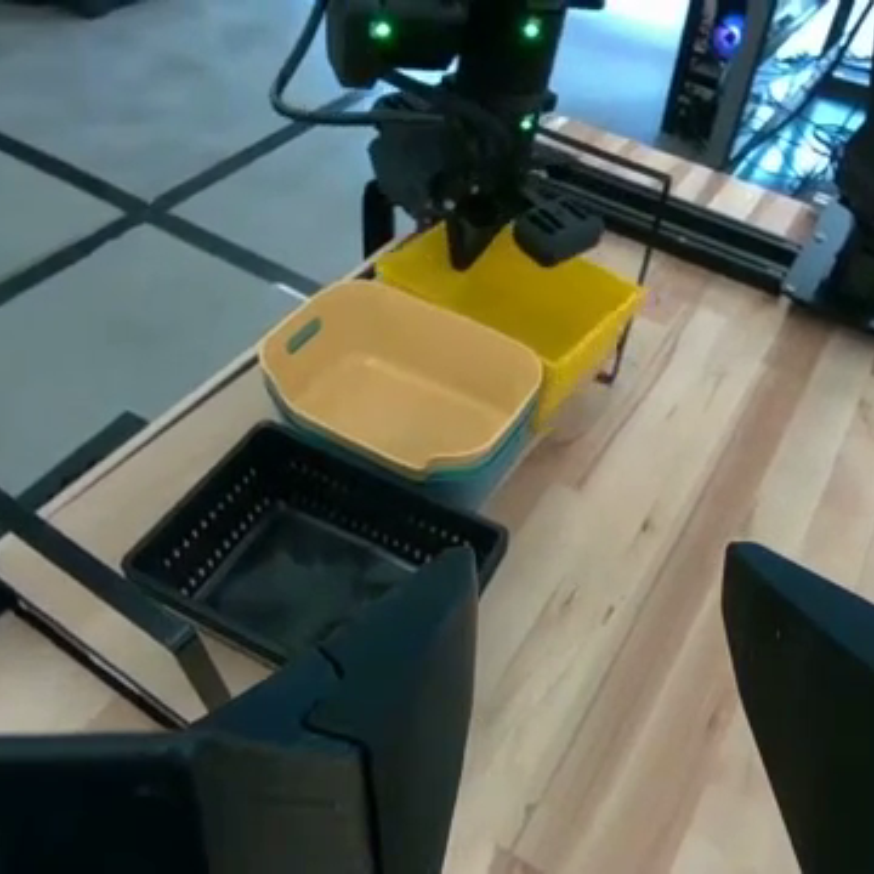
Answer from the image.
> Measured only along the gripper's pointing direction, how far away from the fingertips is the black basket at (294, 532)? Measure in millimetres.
329 mm.
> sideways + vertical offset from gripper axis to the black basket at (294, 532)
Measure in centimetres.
15.1 cm to the left; 15.5 cm down.
